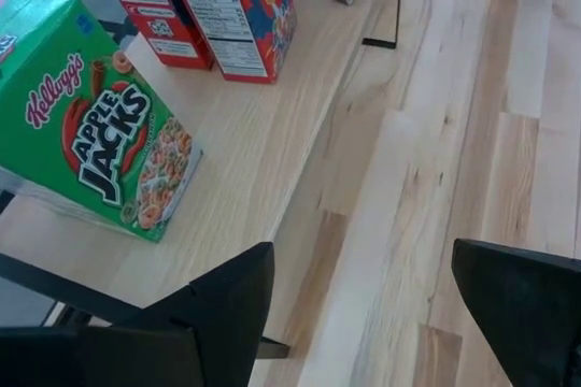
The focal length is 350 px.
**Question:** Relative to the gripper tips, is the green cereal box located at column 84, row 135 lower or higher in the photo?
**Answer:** higher

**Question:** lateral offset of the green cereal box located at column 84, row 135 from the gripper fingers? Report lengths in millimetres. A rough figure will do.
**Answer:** left: 121 mm

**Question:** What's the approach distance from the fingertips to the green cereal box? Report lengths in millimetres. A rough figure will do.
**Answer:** 58 mm

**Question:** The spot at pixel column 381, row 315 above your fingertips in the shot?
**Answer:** no

